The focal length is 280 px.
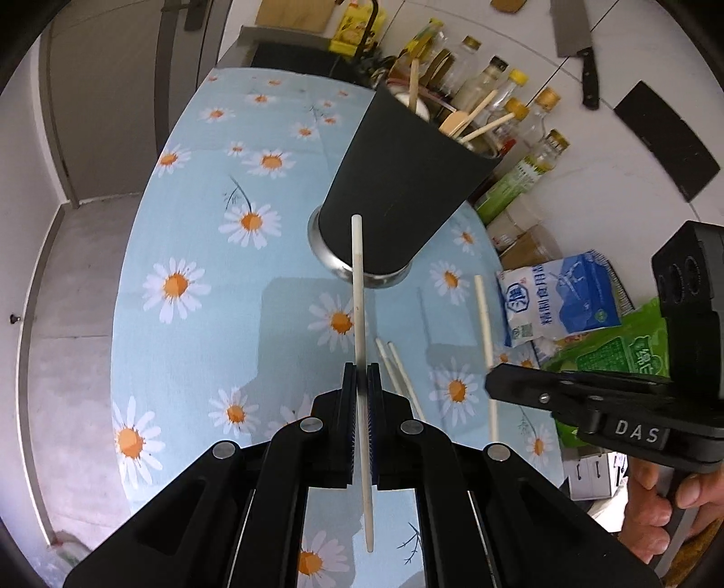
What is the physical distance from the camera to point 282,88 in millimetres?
417

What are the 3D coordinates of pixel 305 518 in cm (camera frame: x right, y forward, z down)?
(-4.2, 15.6, 15.8)

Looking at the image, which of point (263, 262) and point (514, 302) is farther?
point (514, 302)

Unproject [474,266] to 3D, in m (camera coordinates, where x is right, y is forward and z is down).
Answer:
(0.152, 0.359, -0.049)

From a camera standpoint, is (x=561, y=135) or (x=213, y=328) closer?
(x=213, y=328)

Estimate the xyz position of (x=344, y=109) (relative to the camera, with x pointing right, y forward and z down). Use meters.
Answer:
(-0.037, 0.448, -0.375)

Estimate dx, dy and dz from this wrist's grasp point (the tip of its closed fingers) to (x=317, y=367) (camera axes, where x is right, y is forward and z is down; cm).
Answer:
(-3.6, 8.6, 1.7)

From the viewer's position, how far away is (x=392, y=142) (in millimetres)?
159

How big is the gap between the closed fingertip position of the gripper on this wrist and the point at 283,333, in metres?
0.109

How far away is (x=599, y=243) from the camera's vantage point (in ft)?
0.942

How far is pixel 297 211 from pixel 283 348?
150 millimetres

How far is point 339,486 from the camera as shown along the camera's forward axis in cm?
6.7

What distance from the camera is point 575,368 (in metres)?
0.287

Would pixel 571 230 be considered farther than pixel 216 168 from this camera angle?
Yes

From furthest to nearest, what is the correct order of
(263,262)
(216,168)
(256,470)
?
(216,168) > (263,262) > (256,470)

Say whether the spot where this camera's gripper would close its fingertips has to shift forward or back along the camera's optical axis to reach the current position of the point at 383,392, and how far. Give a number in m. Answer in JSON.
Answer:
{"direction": "back", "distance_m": 0.030}

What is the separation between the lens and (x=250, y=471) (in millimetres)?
65

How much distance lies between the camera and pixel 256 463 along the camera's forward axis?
0.068 meters

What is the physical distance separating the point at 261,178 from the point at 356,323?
243mm

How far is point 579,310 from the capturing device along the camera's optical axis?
0.278 metres

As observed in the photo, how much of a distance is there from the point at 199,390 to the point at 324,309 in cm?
12.6

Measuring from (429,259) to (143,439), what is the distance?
340 mm

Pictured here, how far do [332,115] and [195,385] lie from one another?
0.471m

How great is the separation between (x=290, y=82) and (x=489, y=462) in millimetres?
669

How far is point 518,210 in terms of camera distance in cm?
33.9

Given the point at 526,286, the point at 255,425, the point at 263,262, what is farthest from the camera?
the point at 526,286

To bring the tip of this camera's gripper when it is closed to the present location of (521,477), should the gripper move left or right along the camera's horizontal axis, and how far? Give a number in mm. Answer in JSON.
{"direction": "right", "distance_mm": 40}
